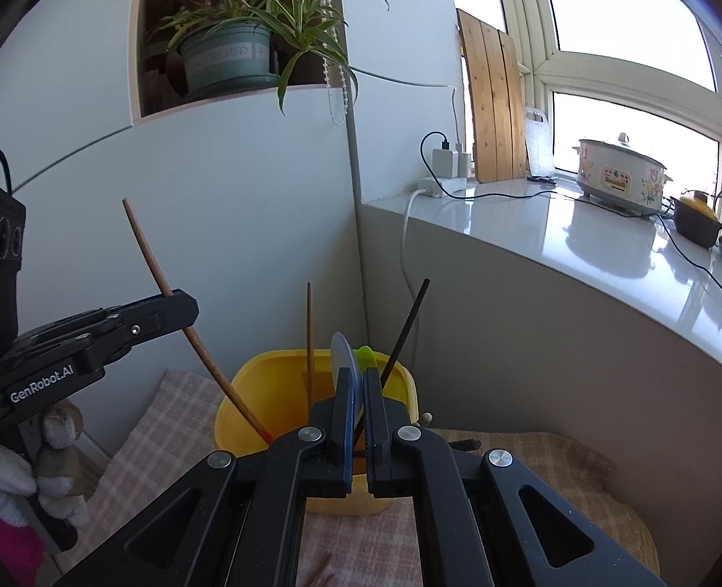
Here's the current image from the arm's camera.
Give the pixel coordinates of the yellow bin.
column 288, row 365
